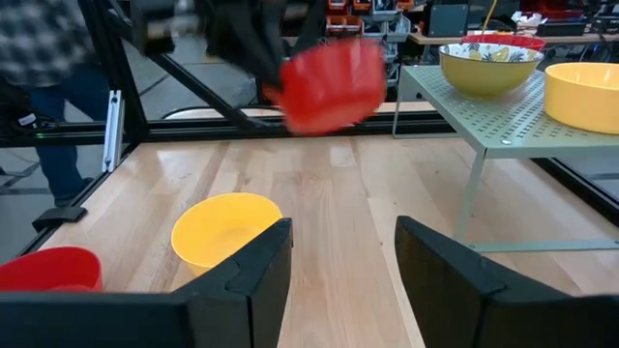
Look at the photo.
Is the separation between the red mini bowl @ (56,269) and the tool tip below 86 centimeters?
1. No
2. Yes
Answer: 2
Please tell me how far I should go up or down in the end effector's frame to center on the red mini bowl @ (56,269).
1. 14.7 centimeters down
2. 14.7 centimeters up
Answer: 1
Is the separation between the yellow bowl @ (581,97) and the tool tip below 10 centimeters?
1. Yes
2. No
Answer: 2
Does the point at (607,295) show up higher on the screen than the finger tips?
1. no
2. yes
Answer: 1
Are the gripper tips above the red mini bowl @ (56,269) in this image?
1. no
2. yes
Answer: 2
